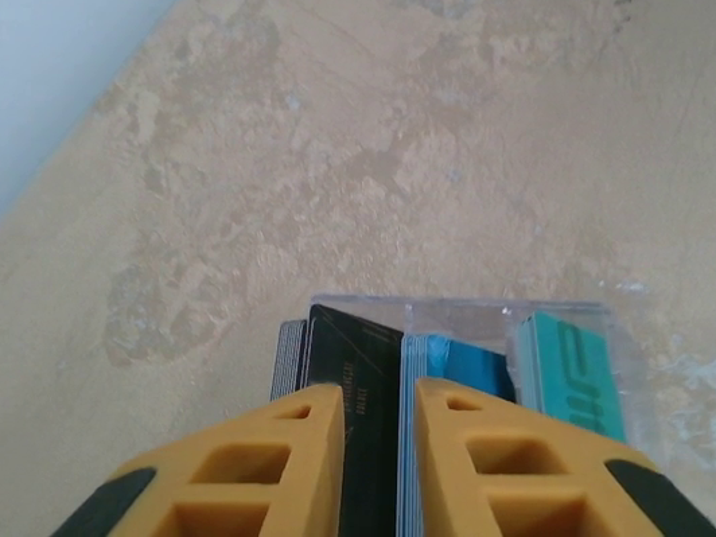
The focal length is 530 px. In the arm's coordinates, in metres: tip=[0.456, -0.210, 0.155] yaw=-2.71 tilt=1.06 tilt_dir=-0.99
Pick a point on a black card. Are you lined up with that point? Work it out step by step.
Black card: at (355, 355)
Where the gripper would land if it went straight down: (461, 484)
Error right in the picture ≈ -0.024 m
Error up in the picture ≈ 0.031 m
Picture right, in the arm's axes = (cos(yaw), sin(yaw)) = (cos(-2.71), sin(-2.71)) = (-0.908, -0.418)
Picture up, in the arm's axes = (-sin(yaw), cos(yaw)) = (0.418, -0.908)
Move = error right × picture right + error up × picture up = -0.024 × (-0.908, -0.418) + 0.031 × (0.418, -0.908) = (0.035, -0.018) m
New position = tip + move = (0.456, -0.210) + (0.035, -0.018) = (0.491, -0.228) m
Length of the move = √(0.035² + (-0.018)²) = 0.039 m
Lined up (within 0.02 m)? 0.039 ≥ 0.02, so no
